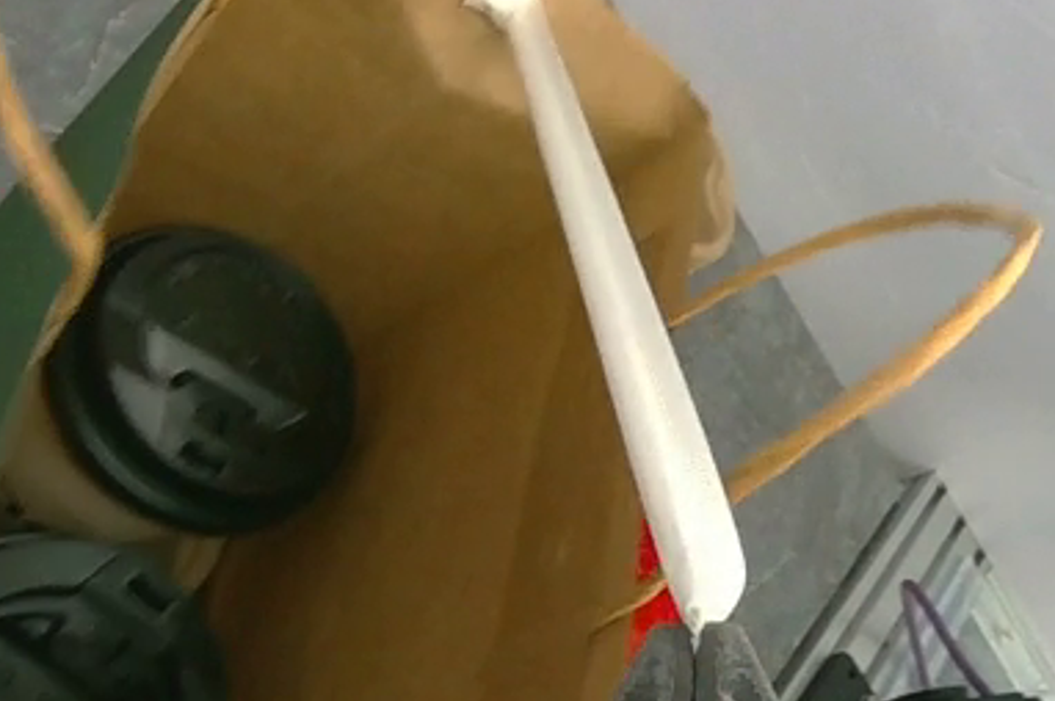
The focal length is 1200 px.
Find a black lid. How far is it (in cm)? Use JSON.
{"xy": [197, 379], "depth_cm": 33.1}
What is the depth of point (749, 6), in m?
0.769
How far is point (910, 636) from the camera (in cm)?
79.9
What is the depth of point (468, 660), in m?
0.282
